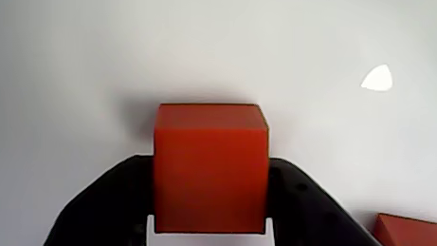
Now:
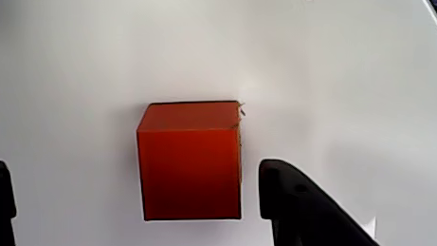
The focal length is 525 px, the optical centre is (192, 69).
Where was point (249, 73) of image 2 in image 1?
out of view
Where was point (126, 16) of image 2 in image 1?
[391, 120]
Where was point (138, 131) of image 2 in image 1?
moved
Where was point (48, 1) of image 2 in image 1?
[315, 79]
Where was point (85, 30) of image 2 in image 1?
[346, 124]
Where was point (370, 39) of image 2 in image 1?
out of view
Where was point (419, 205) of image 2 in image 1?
out of view
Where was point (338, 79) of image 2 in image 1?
out of view
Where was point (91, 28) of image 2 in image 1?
[353, 123]
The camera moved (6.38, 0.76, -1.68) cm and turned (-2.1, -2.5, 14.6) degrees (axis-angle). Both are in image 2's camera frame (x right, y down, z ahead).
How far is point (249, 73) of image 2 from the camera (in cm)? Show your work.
Same point in image 1: out of view, so can't triangulate
Estimated depth ≈ 12.0 cm
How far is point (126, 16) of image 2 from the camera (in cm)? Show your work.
Same point in image 1: (391, 120)
Lens distortion: too large to triangulate
Estimated depth ≈ 12.0 cm
